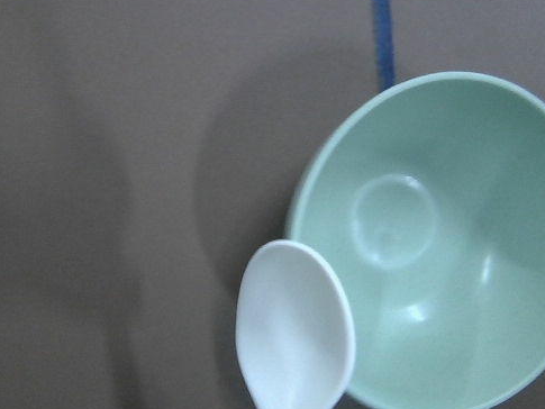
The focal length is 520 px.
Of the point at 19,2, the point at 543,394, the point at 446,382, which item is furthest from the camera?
the point at 543,394

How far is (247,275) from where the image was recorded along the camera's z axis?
15.1 centimetres

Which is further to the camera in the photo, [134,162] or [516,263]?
[516,263]

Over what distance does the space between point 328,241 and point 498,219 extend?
84 millimetres

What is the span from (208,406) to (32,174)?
0.432ft

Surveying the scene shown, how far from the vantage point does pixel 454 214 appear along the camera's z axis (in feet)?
0.871

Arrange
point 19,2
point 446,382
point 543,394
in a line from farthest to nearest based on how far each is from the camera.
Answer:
point 543,394 > point 446,382 > point 19,2

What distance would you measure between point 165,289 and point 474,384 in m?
0.141

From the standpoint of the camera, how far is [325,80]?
24.8 centimetres

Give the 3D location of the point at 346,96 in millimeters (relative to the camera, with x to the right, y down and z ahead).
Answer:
(35, -52, 251)

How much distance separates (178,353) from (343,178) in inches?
4.34

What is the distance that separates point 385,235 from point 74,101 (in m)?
0.156

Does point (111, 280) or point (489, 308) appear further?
point (489, 308)

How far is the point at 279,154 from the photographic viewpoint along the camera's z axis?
24.5 cm

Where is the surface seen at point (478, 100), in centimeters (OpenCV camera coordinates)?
(8.6, -4.3, 22.2)

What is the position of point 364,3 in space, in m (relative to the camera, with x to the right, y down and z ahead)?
(0.044, -0.096, 0.250)

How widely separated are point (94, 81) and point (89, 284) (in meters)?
0.089

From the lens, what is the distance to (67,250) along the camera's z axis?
0.224 m

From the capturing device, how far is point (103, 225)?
22.7 cm

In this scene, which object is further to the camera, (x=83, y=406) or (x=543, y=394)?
(x=543, y=394)

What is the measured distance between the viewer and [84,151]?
0.730 ft

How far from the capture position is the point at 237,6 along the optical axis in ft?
0.770

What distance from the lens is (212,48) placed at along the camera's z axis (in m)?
0.233
